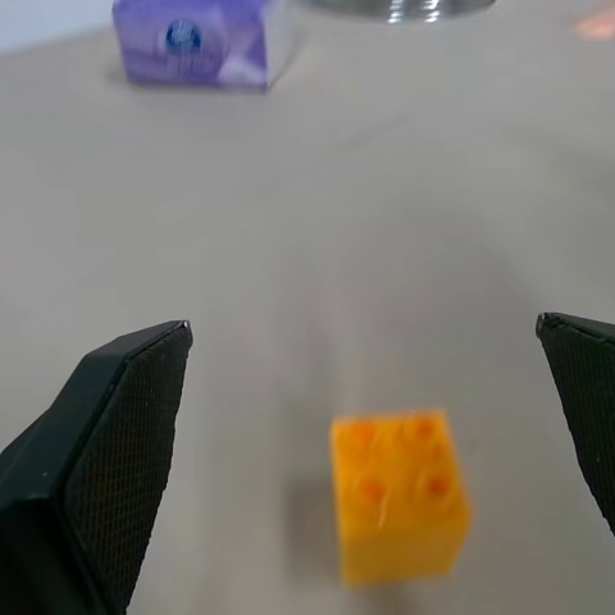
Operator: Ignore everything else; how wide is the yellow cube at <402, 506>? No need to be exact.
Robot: Maybe 0.03 meters.
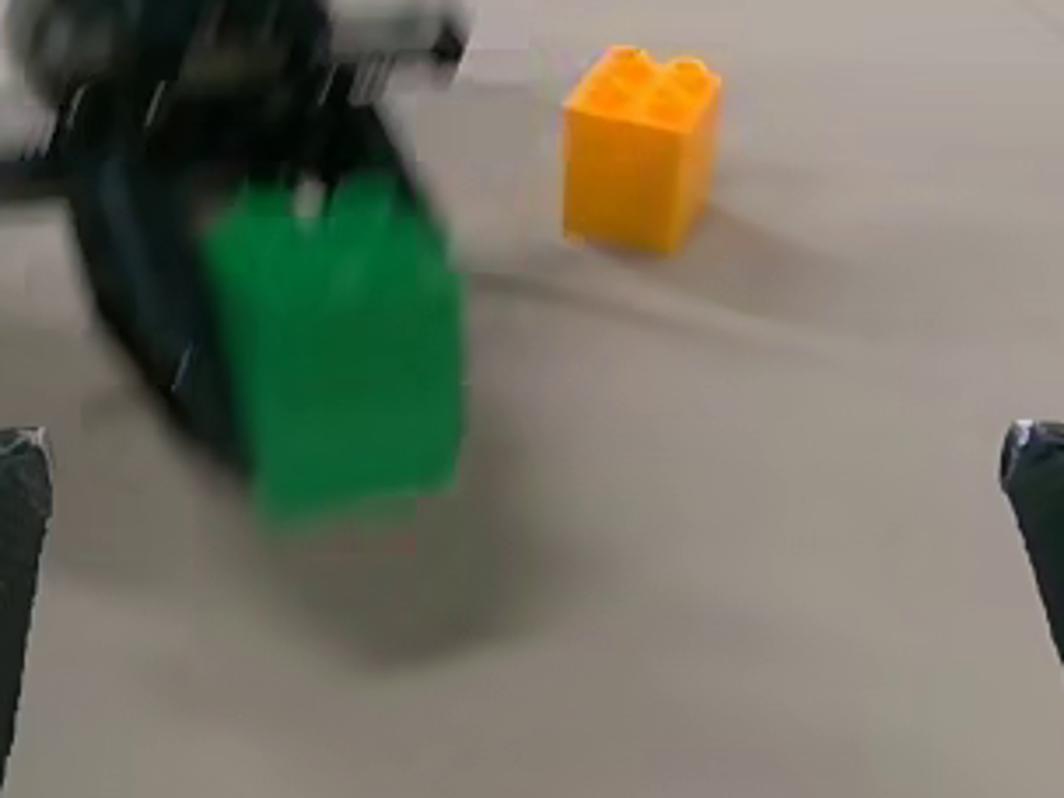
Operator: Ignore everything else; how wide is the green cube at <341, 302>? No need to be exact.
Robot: Maybe 0.04 meters.
